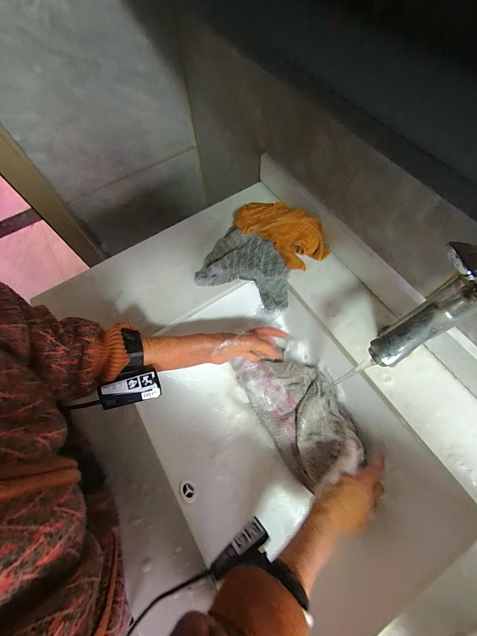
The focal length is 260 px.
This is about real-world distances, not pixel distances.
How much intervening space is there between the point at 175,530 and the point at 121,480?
89mm

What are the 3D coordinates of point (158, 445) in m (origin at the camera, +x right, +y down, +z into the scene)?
(-0.116, 0.185, 0.377)

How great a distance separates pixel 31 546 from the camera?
0.452 feet

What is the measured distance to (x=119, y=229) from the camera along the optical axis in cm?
82.2

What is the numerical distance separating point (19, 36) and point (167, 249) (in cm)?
41.3

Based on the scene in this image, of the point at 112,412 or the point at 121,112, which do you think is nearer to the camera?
the point at 112,412

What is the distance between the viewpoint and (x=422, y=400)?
35.3 centimetres

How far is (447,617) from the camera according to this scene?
26.6 centimetres

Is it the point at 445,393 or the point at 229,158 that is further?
the point at 229,158

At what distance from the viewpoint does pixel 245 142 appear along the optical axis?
2.333ft

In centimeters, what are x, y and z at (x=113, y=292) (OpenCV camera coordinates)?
(-21.7, -4.4, 45.0)

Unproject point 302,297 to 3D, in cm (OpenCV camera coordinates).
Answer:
(10.4, -3.3, 42.4)

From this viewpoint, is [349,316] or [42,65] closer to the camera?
[349,316]

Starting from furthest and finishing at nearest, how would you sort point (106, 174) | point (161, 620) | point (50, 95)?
point (106, 174) > point (50, 95) > point (161, 620)

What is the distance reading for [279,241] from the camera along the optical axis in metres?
0.419

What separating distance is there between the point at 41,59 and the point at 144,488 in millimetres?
731

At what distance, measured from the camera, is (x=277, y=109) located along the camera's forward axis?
590 millimetres

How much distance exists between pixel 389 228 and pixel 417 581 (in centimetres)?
42.2

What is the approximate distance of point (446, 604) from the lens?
0.271 m

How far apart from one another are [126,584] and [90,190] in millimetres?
779

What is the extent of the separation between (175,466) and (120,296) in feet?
0.933

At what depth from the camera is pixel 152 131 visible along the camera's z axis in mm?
669

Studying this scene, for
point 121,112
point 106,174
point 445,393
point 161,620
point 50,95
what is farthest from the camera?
point 106,174
